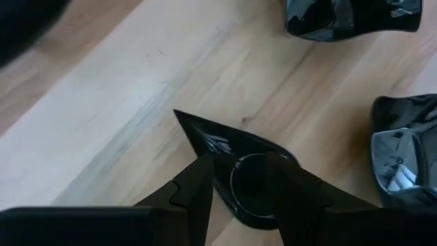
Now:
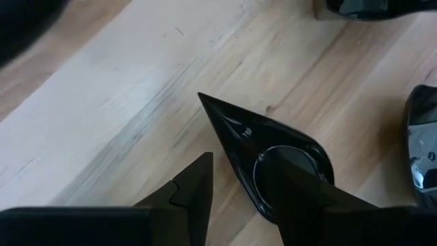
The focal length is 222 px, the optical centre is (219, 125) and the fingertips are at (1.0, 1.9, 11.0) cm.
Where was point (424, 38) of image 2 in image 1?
[389, 51]
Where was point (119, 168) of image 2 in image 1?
[108, 176]
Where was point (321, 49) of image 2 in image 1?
[293, 64]
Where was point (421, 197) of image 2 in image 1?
[388, 199]
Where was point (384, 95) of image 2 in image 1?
[353, 105]
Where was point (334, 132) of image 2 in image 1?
[306, 141]
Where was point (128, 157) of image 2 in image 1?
[116, 166]
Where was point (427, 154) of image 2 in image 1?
[395, 159]
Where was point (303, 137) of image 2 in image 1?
[275, 146]
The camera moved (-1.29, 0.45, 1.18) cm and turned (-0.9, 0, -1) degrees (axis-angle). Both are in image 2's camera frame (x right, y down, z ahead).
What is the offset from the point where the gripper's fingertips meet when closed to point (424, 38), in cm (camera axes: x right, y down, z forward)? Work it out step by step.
Match in image 1: (389, 51)
Lens distortion: small
With the camera's turn undone = (389, 51) rotated by (0.9, 0, 1) degrees = (391, 50)
Disparity in x = 391 - 424 = -33 px
Pixels from centre = 391 - 219 = 172 px
Depth = (focal length · move right - pixels from centre · move ahead) / disparity = (222 · (-1.29) - 172 · 1.18) / (-33) = (-286.38 - 202.96) / (-33) = -489.34 / (-33) = 14.8 cm
Right of the camera = (x - centre x) · depth / focal length = (424 - 219) · 14.8 / 222 = 13.7 cm
Down from the camera = (y - centre y) · depth / focal length = (38 - 125) · 14.8 / 222 = -5.8 cm
From the fingertips = (right, down, depth) - fingertips = (13.7, -5.8, 14.8) - (1.0, 1.9, 11.0) = (12.7, -7.7, 3.8) cm
Would the fingertips close on that exact spot? no
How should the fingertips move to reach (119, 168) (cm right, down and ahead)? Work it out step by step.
Match in image 1: (108, 176)
Lens distortion: small, but the shift is too small to rely on once the turn is undone
Depth ≈ 11.5 cm
Right of the camera = (x - centre x) · depth / focal length = (119 - 219) · 11.5 / 222 = -5.2 cm
Down from the camera = (y - centre y) · depth / focal length = (168 - 125) · 11.5 / 222 = 2.2 cm
From the fingertips = (right, down, depth) - fingertips = (-5.2, 2.2, 11.5) - (1.0, 1.9, 11.0) = (-6.2, 0.3, 0.5) cm
Would the fingertips close on that exact spot? no
